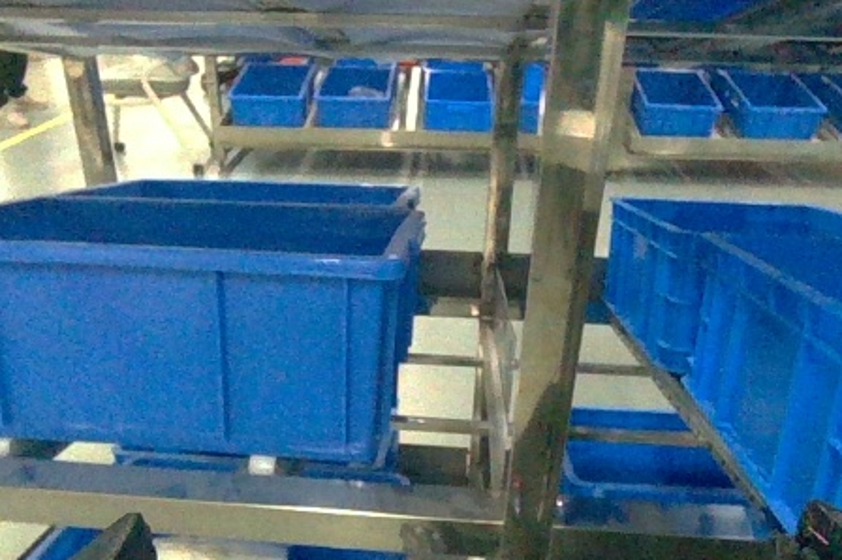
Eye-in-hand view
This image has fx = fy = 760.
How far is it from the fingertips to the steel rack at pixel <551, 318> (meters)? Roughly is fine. 0.40 m
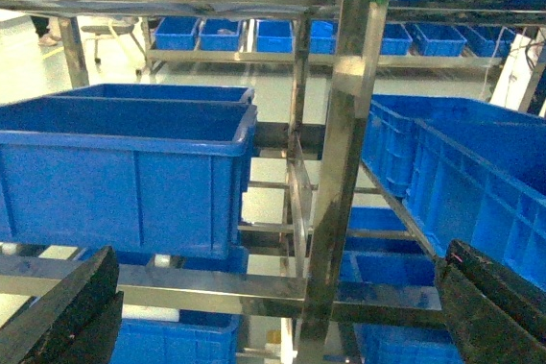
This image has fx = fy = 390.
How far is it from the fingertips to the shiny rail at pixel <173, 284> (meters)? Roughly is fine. 0.44 m
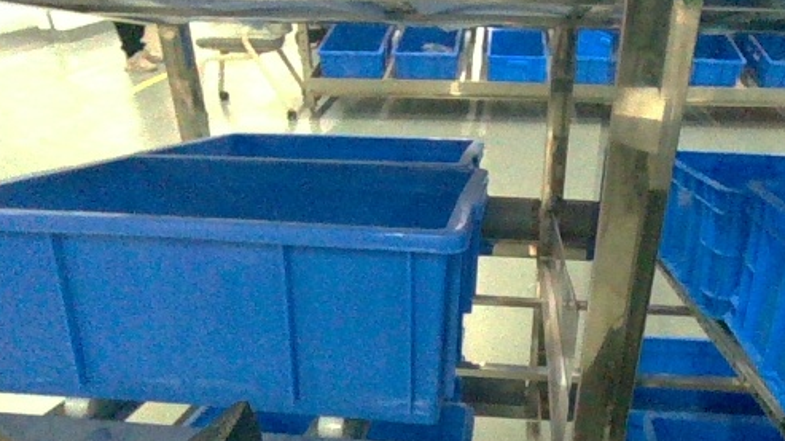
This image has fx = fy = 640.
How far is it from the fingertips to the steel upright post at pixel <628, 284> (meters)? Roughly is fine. 0.31 m
